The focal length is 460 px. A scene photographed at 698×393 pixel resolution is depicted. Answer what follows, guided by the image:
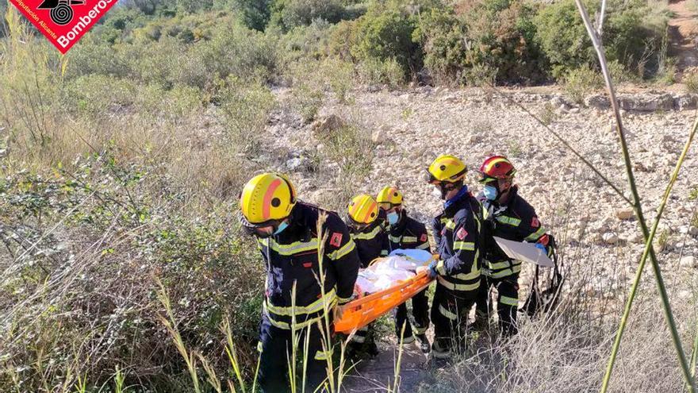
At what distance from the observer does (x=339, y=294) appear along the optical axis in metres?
2.85

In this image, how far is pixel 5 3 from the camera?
10.7 meters

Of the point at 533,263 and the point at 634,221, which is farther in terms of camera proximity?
the point at 634,221

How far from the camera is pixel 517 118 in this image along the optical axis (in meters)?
9.66

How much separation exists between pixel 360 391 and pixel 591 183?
188 inches

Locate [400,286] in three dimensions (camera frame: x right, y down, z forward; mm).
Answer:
(352, 616, 3127)

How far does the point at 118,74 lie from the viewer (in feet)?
49.3

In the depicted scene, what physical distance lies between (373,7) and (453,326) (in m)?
15.3

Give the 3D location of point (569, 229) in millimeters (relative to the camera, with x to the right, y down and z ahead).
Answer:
(2495, 376, 5141)

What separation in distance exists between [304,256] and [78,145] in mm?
4613

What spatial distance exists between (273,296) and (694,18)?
689 inches

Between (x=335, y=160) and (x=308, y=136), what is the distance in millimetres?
1970

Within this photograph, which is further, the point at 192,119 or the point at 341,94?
the point at 341,94

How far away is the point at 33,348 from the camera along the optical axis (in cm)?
231

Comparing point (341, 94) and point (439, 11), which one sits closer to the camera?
point (341, 94)

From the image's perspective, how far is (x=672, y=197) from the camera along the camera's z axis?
589 centimetres

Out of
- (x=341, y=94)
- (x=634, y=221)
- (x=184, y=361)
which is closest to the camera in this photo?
(x=184, y=361)

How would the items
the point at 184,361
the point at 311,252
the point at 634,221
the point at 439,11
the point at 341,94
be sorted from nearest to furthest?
1. the point at 311,252
2. the point at 184,361
3. the point at 634,221
4. the point at 341,94
5. the point at 439,11

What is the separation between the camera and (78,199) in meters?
3.24

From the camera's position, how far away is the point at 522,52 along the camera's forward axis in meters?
13.2

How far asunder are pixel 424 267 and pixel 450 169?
761mm

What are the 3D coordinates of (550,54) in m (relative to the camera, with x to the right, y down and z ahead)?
(5.54, -3.91, 12.54)

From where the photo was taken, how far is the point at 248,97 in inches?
338
